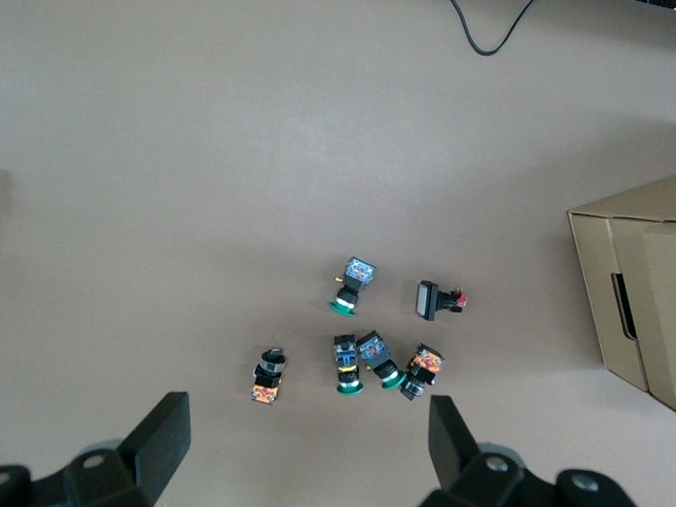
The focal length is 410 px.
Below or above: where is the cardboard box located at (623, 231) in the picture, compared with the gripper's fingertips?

Above

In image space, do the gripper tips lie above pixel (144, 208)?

No

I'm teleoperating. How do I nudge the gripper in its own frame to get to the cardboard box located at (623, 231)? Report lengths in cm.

Right: 33.0 cm, up: 5.2 cm, forward: 29.4 cm

